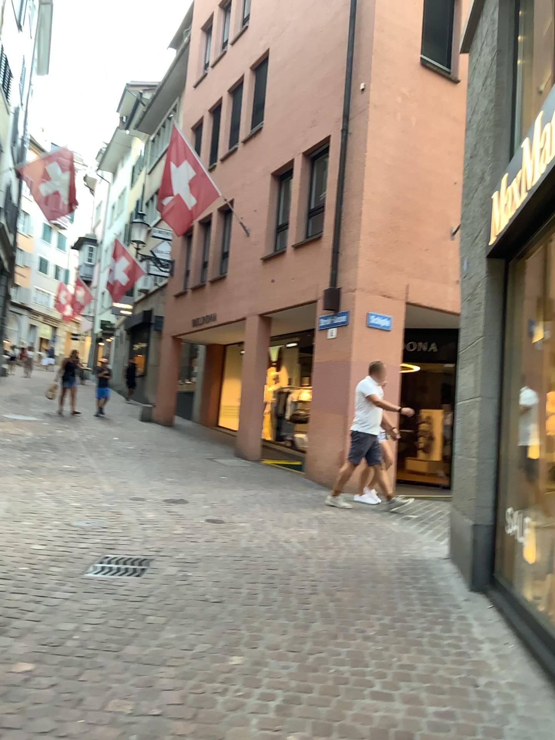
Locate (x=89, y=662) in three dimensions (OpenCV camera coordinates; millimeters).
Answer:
(-842, 1352, 2779)

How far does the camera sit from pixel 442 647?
10.4ft

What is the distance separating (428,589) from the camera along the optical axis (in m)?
4.13

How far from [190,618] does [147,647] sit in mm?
417

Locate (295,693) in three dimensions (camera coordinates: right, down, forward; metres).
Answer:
(0.08, 1.40, 2.60)

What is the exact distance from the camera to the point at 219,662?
9.34 feet

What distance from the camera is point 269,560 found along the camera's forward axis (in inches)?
178

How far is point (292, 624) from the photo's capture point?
3.36 metres

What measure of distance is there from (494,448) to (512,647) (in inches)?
60.7

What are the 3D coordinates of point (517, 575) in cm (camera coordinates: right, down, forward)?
(155, 137, 397)

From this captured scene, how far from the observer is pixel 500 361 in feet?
14.5

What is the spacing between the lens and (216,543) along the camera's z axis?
16.0 ft

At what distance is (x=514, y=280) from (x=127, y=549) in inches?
136

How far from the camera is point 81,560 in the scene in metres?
4.22

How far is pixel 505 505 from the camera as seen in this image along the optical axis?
432cm
